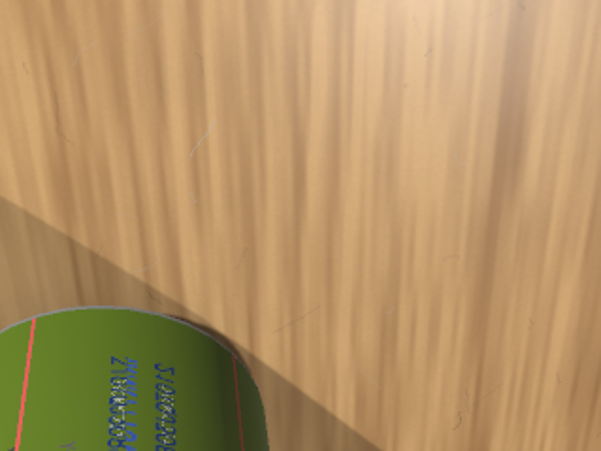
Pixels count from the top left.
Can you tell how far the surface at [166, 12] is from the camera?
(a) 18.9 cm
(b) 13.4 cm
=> (a) 18.9 cm
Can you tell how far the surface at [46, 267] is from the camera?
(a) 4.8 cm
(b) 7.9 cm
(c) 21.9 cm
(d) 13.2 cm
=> (c) 21.9 cm
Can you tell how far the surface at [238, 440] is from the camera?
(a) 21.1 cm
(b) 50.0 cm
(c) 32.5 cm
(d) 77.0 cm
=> (a) 21.1 cm
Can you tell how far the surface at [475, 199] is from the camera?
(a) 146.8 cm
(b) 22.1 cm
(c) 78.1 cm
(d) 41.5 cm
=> (b) 22.1 cm
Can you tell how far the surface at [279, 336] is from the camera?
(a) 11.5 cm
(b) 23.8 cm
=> (b) 23.8 cm
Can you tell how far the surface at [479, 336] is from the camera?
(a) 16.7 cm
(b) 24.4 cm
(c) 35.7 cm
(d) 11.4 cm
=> (b) 24.4 cm
